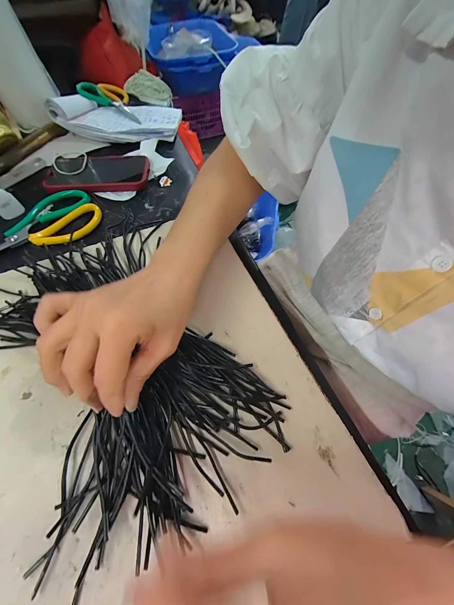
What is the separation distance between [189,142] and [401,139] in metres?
0.64

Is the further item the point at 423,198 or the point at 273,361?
the point at 273,361

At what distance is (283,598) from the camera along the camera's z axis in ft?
0.29

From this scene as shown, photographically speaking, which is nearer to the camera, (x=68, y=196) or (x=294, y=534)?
(x=294, y=534)

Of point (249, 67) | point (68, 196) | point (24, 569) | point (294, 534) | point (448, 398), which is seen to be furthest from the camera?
point (68, 196)

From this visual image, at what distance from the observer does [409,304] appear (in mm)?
208

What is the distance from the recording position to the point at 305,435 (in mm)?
209

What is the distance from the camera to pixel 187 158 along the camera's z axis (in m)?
0.45

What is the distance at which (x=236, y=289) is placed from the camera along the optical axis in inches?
11.07

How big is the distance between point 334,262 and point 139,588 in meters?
0.27

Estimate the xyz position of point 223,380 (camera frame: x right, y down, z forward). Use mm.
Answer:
(-3, 74, 221)

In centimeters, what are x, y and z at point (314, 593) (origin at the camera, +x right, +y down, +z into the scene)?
(3.3, 11.1, 8.9)

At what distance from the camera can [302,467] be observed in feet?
0.65

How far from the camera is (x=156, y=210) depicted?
1.220 feet

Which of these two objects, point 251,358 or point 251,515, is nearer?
point 251,515

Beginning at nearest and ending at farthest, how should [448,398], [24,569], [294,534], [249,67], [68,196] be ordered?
1. [294,534]
2. [24,569]
3. [448,398]
4. [249,67]
5. [68,196]

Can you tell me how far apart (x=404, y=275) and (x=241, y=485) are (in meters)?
0.23

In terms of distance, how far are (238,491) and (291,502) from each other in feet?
0.14

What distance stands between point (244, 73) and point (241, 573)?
38.3 cm

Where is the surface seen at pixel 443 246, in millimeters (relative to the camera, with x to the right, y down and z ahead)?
(167, -43, 181)

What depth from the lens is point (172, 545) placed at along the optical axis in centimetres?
16.8

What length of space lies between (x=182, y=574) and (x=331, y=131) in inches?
11.68

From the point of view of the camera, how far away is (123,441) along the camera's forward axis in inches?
7.83
